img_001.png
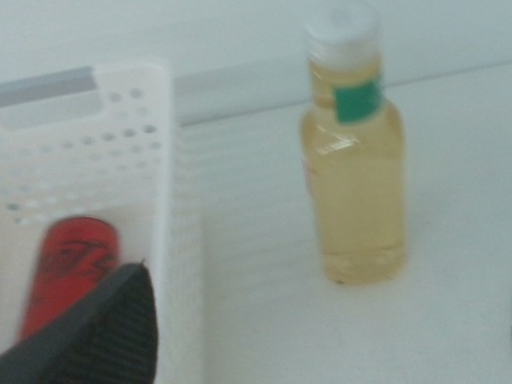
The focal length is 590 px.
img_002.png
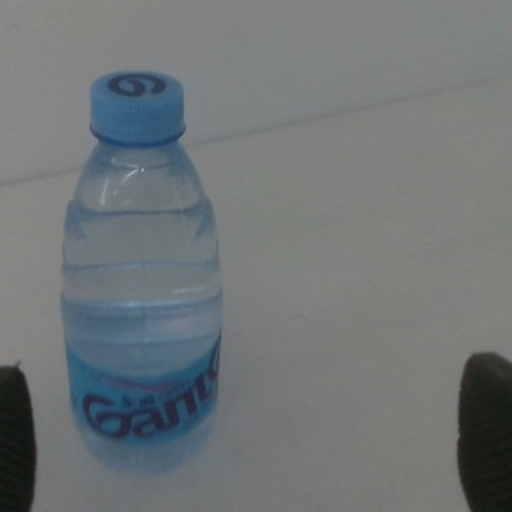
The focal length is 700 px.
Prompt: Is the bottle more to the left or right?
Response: left

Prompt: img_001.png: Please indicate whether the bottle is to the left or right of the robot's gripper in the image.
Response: right

